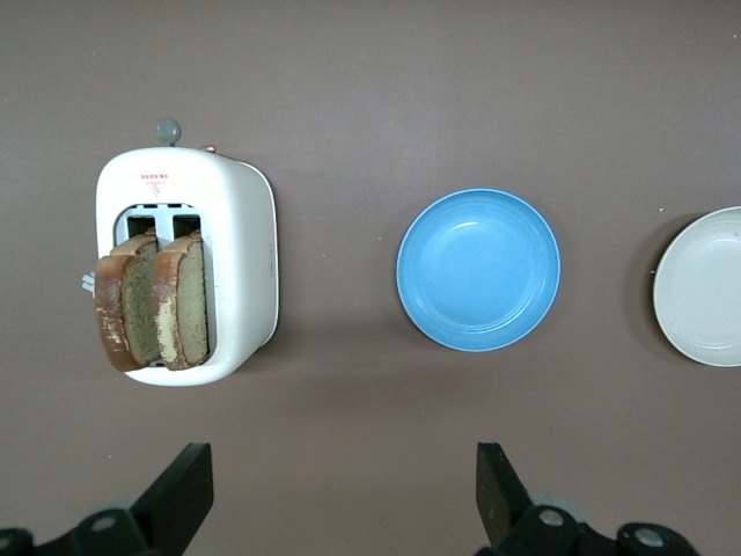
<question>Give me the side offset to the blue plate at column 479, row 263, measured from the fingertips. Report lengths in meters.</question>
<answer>0.141 right</answer>
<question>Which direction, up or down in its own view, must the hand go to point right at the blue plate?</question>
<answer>up</answer>
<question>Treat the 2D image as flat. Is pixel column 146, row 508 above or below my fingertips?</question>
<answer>below</answer>
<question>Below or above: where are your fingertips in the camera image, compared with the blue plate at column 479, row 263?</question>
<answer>below</answer>
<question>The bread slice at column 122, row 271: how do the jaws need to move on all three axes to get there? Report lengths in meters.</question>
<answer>0.185 left / 0.055 up / 0.186 forward</answer>
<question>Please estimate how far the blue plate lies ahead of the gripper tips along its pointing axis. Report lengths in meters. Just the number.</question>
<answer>0.403</answer>
